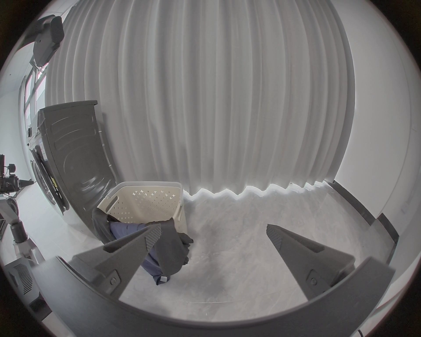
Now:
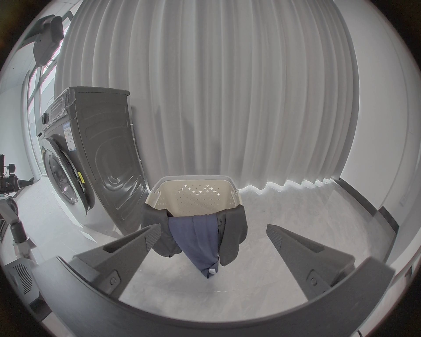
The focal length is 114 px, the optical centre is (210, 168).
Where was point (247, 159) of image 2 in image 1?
[218, 162]
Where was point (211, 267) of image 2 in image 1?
[162, 275]
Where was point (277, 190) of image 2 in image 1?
[258, 195]
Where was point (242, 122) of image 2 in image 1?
[209, 122]
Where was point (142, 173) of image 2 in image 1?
[114, 177]
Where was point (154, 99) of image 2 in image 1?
[123, 104]
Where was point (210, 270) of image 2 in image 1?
[161, 278]
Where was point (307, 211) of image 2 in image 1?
[289, 220]
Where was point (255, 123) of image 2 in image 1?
[224, 122]
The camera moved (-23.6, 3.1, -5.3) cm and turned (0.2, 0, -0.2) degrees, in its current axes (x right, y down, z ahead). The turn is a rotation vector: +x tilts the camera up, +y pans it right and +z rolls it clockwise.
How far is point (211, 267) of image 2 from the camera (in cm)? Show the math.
Same point in image 1: (162, 275)
Lens distortion: too large to triangulate
Depth by eye ≈ 44.2 cm
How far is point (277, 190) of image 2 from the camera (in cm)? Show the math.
Same point in image 1: (258, 195)
Lens distortion: too large to triangulate
Depth by eye ≈ 101.0 cm
